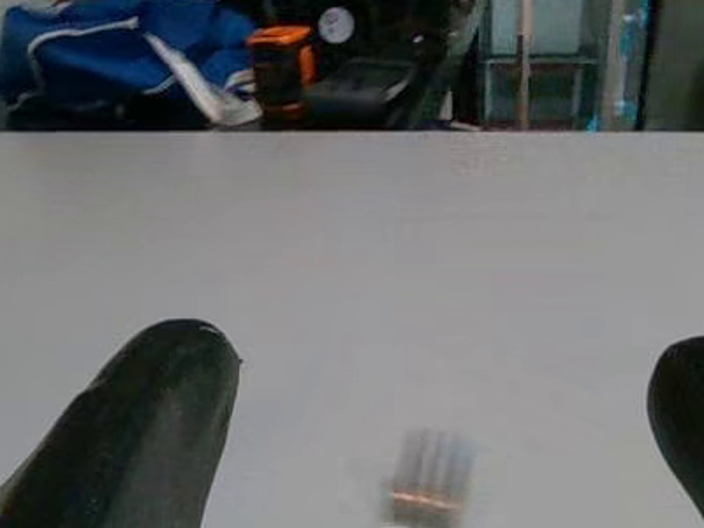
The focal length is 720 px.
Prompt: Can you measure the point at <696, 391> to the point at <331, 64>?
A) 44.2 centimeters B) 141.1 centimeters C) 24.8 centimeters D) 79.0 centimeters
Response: D

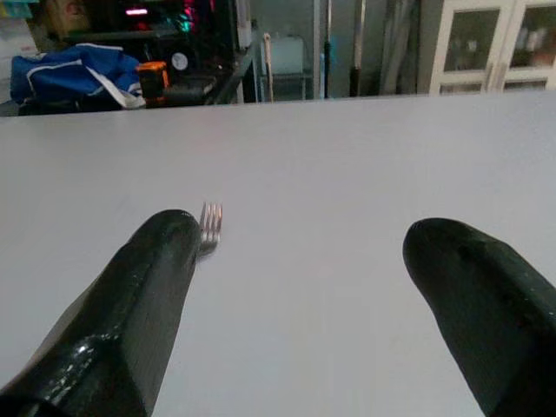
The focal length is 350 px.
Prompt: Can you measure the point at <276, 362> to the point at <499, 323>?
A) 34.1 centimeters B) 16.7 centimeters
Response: B

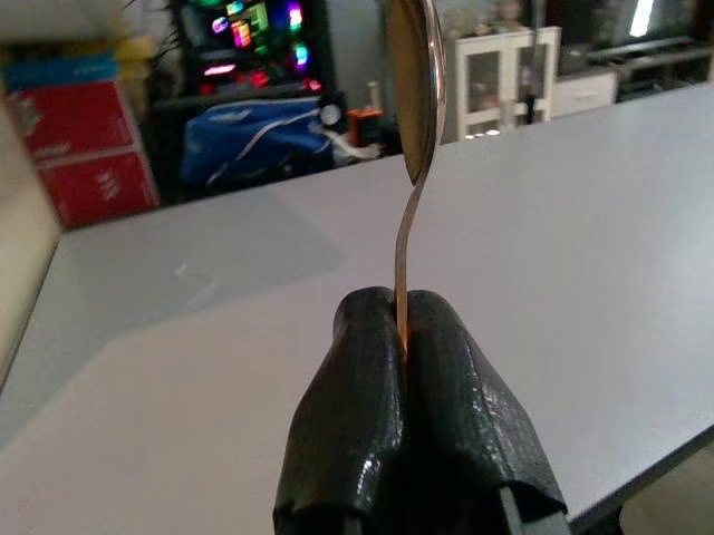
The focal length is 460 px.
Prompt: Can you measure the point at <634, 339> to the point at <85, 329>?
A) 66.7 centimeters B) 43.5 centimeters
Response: B

